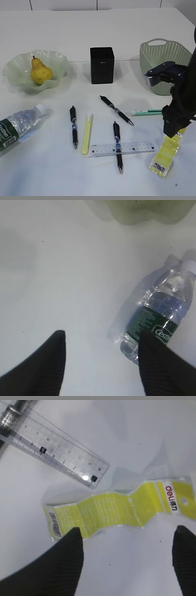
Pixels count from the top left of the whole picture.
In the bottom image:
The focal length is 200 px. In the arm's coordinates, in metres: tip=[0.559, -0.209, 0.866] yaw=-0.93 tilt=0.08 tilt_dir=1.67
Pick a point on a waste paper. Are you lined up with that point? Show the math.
Waste paper: at (124, 508)
Spot straight below the gripper: (129, 495)
Error right in the image ≈ -0.006 m
Error up in the image ≈ -0.014 m
Image right, in the arm's axes = (cos(yaw), sin(yaw)) = (cos(-0.93), sin(-0.93)) = (0.598, -0.802)
Image up, in the arm's axes = (-sin(yaw), cos(yaw)) = (0.802, 0.598)
Move = error right × image right + error up × image up = -0.006 × (0.598, -0.802) + (-0.014) × (0.802, 0.598) = (-0.015, -0.004) m
Target = tip + move = (0.559, -0.209) + (-0.015, -0.004) = (0.544, -0.213) m
Distance to move = √((-0.015)² + (-0.004)²) = 0.016 m
Lined up (within 0.02 m)? 0.016 < 0.02, so yes
